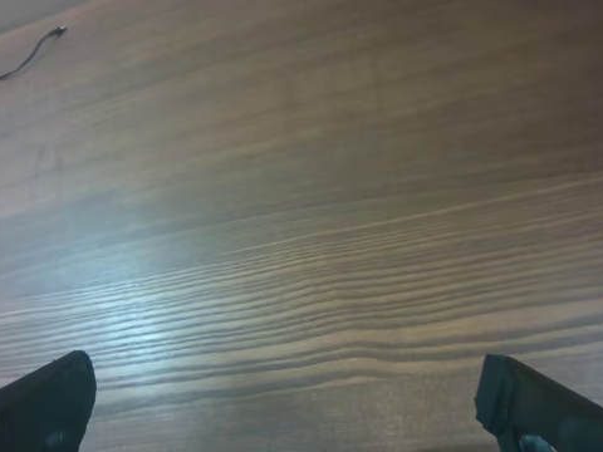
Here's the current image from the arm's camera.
- camera to the spot at (161, 369) distance pls
- 416 millimetres
- What's the depth of the spot at (470, 129) in this frame?
- 428 millimetres
- how far is the spot at (467, 256) from the spot at (437, 175) in real life
- 90 millimetres
